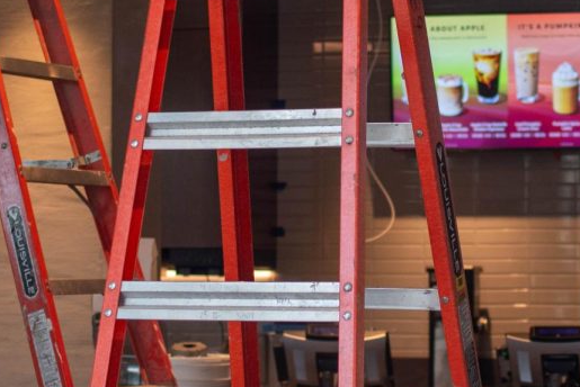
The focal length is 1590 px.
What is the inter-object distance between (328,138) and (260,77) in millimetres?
5535

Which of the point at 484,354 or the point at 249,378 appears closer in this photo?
the point at 249,378

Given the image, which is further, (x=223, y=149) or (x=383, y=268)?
(x=383, y=268)

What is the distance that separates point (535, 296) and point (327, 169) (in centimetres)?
116

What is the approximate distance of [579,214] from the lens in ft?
24.0

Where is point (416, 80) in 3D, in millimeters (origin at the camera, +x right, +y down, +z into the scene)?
(185, -166, 2312)

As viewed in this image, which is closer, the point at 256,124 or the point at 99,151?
the point at 256,124

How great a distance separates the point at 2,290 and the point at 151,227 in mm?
646

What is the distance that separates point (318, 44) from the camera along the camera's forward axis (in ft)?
24.8

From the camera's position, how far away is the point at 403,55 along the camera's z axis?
234cm

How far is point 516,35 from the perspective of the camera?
23.1ft

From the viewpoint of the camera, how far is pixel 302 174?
7590 millimetres

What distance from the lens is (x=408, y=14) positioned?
232 centimetres

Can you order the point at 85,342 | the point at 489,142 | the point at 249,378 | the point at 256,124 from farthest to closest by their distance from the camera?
1. the point at 489,142
2. the point at 85,342
3. the point at 249,378
4. the point at 256,124

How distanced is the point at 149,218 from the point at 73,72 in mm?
2776

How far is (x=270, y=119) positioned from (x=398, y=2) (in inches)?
12.8

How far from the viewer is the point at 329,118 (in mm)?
2072

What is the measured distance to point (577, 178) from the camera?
23.9ft

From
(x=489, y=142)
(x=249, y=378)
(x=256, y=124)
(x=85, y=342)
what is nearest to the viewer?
(x=256, y=124)

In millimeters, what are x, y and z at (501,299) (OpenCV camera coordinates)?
(984, 495, 7354)

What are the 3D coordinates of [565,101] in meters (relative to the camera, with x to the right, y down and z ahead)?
(1.23, -0.41, 6.98)

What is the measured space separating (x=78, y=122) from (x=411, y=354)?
466cm

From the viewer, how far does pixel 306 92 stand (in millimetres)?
7561
